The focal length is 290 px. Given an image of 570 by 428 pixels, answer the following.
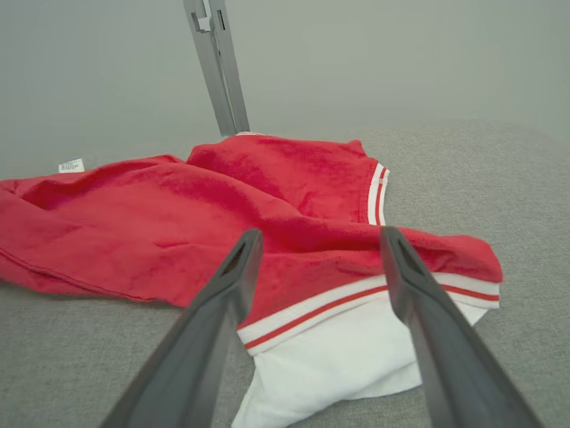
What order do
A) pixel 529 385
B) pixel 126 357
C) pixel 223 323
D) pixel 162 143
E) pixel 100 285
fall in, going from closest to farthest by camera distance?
pixel 223 323 → pixel 529 385 → pixel 126 357 → pixel 100 285 → pixel 162 143

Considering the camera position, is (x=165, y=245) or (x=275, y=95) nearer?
(x=165, y=245)

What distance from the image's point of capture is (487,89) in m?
0.646

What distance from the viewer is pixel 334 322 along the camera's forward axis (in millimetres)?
177

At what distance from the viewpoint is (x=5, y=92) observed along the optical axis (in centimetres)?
70.0

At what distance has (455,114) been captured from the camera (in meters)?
0.687

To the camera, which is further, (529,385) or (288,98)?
(288,98)

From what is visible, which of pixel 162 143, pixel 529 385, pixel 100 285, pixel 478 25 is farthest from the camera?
pixel 478 25

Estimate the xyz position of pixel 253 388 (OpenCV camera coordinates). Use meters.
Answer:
(-0.017, 0.098, 0.166)

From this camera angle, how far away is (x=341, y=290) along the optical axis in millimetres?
181

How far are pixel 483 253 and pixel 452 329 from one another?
0.412 feet

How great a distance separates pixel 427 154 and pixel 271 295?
270 mm

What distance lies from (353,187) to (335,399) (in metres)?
0.181

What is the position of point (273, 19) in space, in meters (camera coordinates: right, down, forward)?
(-0.022, -0.393, 0.588)

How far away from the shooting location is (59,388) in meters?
0.185

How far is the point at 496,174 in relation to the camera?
0.298m

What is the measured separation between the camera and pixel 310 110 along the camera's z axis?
2.301 ft

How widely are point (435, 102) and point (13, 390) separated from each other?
0.812 meters

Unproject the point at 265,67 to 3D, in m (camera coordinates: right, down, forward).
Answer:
(-0.042, -0.322, 0.647)

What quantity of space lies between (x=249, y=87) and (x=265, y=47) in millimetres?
93

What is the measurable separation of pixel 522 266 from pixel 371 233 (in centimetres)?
13.2

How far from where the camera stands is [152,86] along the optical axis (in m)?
0.682
